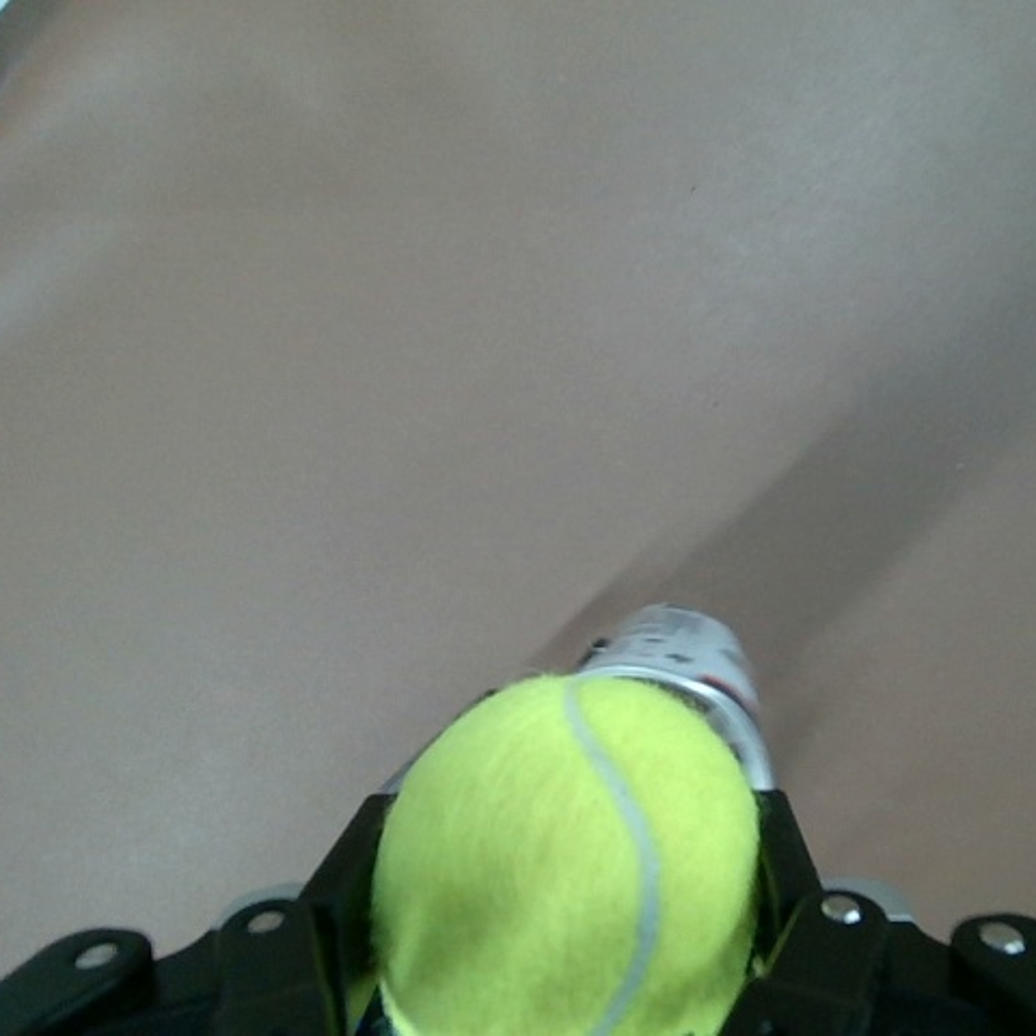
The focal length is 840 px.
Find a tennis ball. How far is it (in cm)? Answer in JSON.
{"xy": [566, 873], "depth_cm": 11.3}
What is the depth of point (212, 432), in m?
0.432
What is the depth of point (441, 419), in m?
0.432
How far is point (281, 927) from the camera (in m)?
0.110
